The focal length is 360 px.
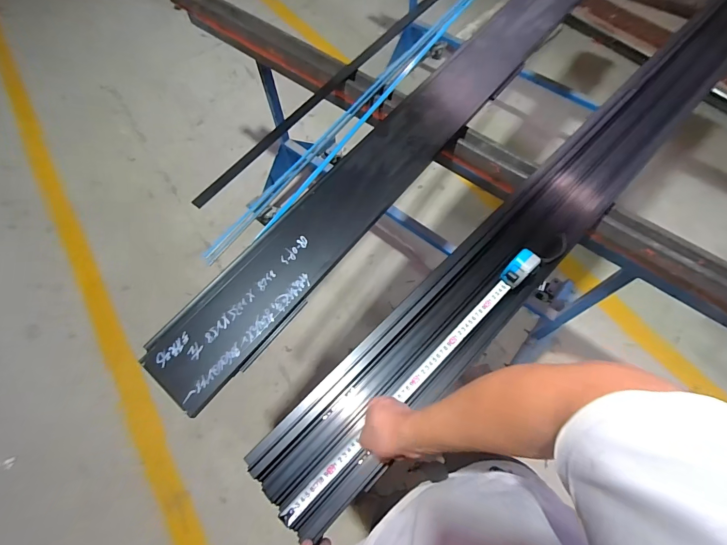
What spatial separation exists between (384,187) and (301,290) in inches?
11.63

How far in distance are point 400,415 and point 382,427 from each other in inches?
1.40

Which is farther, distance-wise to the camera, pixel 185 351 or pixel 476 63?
pixel 476 63

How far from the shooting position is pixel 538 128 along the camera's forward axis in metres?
2.30

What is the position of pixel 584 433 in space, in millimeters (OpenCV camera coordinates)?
(149, 108, 247)

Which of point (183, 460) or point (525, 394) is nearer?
point (525, 394)

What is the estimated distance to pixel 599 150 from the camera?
0.85 m

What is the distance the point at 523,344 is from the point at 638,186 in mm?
1220

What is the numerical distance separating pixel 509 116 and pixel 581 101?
0.39 m

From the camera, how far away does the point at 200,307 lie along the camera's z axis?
27.10 inches

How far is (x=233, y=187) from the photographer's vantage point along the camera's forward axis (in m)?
1.74

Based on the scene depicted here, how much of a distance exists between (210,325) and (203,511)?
45.65 inches

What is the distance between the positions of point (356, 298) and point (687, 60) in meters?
1.36

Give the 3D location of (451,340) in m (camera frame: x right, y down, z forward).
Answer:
(0.162, 0.125, 0.665)

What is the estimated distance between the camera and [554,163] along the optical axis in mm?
848

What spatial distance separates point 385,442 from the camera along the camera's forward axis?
48.4 centimetres

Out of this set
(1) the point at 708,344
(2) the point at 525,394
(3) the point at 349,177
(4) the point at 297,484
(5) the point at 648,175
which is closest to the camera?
(2) the point at 525,394

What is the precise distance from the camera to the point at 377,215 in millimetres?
782

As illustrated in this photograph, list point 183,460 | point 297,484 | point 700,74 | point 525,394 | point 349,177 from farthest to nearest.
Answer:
1. point 183,460
2. point 700,74
3. point 349,177
4. point 297,484
5. point 525,394

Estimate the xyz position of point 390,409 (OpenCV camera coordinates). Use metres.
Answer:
(0.036, 0.185, 0.492)

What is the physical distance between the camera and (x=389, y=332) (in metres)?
0.68

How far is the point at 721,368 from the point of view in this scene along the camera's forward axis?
1.53 m
